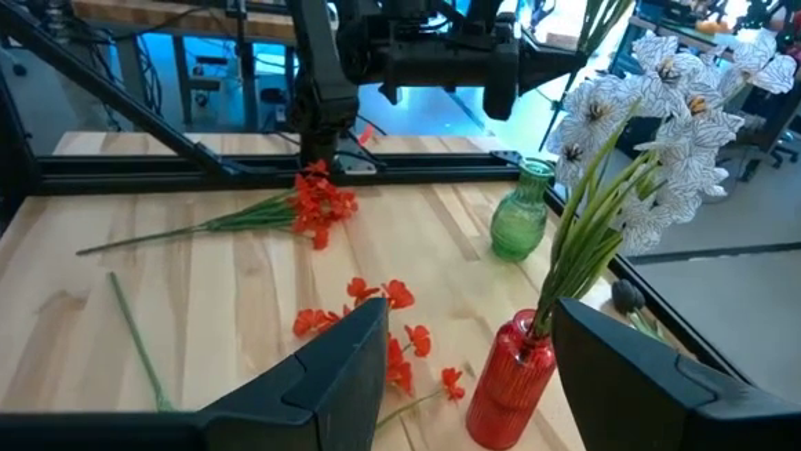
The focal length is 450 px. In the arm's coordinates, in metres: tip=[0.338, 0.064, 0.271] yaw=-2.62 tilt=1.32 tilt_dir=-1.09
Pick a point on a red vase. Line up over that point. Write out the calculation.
Red vase: pixel (519, 367)
Spot straight below the gripper: below the image
Gap right in the image ≈ 0.074 m
Gap up in the image ≈ 0.141 m
Image right, in the arm's axes = (cos(yaw), sin(yaw)) = (cos(-2.62), sin(-2.62)) = (-0.867, -0.498)
Image up, in the arm's axes = (-sin(yaw), cos(yaw)) = (0.498, -0.867)
Move = gap right × image right + gap up × image up = 0.074 × (-0.867, -0.498) + 0.141 × (0.498, -0.867) = (0.006, -0.159) m
New position = tip + move = (0.338, 0.064) + (0.006, -0.159) = (0.344, -0.095) m
Distance to move = √(0.006² + (-0.159)²) = 0.159 m
Lined up already (within 0.02 m)? 0.159 ≥ 0.02, so no
